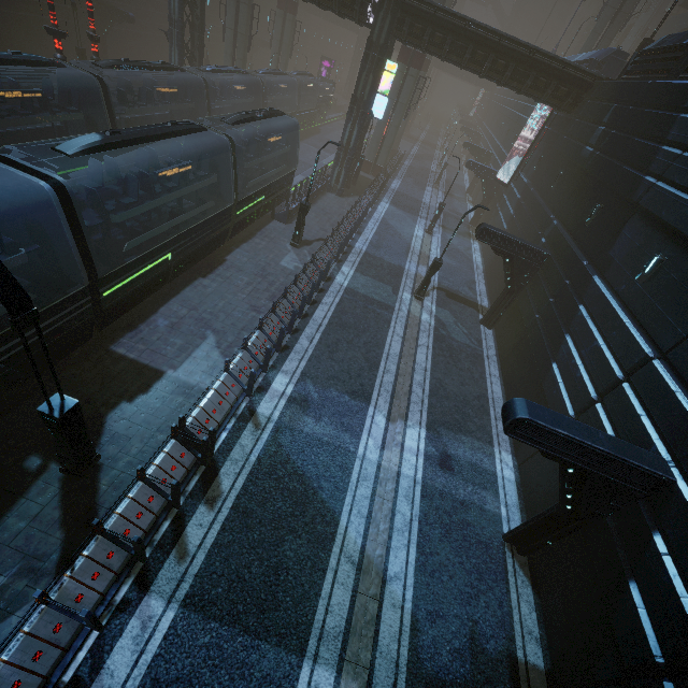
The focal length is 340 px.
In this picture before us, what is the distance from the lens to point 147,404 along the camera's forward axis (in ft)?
32.8

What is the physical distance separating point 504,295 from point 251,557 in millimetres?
16718

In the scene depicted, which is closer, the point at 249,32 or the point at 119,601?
the point at 119,601

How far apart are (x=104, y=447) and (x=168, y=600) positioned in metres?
4.02

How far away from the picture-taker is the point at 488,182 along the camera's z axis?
30.9 meters

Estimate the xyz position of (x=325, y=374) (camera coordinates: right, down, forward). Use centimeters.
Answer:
(-72, 116, 1308)

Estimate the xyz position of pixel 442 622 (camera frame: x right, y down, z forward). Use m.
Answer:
(2.39, 6.77, 8.35)

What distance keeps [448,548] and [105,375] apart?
11.2 metres

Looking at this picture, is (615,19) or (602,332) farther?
(615,19)

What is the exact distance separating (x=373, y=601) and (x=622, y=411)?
8020mm

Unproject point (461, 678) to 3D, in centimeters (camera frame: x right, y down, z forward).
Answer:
(263, 748, 768)

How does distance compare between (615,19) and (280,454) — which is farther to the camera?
(615,19)

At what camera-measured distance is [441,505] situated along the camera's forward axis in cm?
1062

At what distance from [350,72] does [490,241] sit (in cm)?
6986

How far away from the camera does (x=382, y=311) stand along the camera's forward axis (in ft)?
57.4

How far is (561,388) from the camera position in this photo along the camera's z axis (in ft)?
38.8

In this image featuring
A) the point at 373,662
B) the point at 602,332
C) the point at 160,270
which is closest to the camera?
the point at 373,662

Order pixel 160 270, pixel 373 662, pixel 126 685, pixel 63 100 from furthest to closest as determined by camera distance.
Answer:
pixel 63 100 → pixel 160 270 → pixel 373 662 → pixel 126 685

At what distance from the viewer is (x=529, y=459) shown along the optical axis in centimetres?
1223

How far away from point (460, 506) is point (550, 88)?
23941 millimetres

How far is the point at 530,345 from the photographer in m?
15.3

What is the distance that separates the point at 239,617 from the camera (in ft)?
23.8

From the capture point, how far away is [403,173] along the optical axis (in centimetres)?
3997
